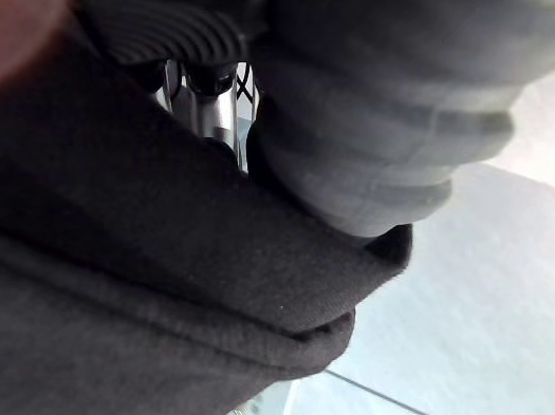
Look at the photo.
Operator: Need depth of point (25,261) from the camera.
Robot: Roughly 4.8cm
Operator: Estimate depth: point (296,90).
Robot: Roughly 6.0cm
Operator: How far into the scene is point (246,20), counting from the camera?
Robot: Roughly 6.3cm
Operator: Tell me the distance from the camera to point (404,264).
Robot: Roughly 7.9cm
Operator: Is it the case that point (154,45) is closer to the camera than point (534,18)? Answer yes or no.
Robot: No
Operator: Is point (476,42) more than 9cm from where the picture was taken? Answer yes or no.
Robot: No
Operator: Distance, point (25,261) to point (476,42)?
Robot: Roughly 7.4cm
